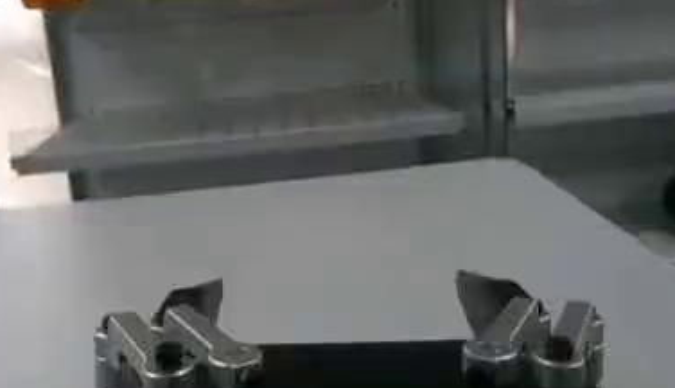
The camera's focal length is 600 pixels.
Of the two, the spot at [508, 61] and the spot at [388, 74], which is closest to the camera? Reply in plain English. Weighing the spot at [508, 61] against the spot at [388, 74] for camera distance, the nearer is the spot at [508, 61].
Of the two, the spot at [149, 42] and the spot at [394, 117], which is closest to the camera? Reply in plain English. Weighing the spot at [149, 42] against the spot at [394, 117] for camera distance, the nearer is the spot at [394, 117].
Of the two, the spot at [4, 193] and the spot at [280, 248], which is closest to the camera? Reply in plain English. Weighing the spot at [4, 193] against the spot at [280, 248] for camera distance, the nearer is the spot at [280, 248].
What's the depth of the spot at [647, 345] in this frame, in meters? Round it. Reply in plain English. The spot at [647, 345] lies at roughly 0.3 m from the camera.
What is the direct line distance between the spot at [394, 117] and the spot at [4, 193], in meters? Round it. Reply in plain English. The 3D distance between the spot at [394, 117] and the spot at [4, 193] comes to 1.3 m.
